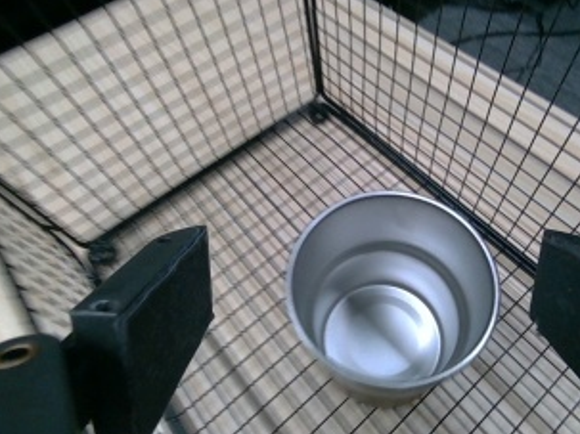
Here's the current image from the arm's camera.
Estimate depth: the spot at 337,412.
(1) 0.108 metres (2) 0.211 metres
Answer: 2
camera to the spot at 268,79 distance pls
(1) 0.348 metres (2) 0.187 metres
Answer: 1
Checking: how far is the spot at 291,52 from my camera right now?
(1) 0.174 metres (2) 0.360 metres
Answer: 2
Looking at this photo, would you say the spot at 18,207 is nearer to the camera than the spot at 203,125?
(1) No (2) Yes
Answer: 2
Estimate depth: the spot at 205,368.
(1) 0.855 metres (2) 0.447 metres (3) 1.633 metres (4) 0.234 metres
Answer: 4
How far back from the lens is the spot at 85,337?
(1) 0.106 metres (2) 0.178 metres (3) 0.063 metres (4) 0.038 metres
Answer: 3
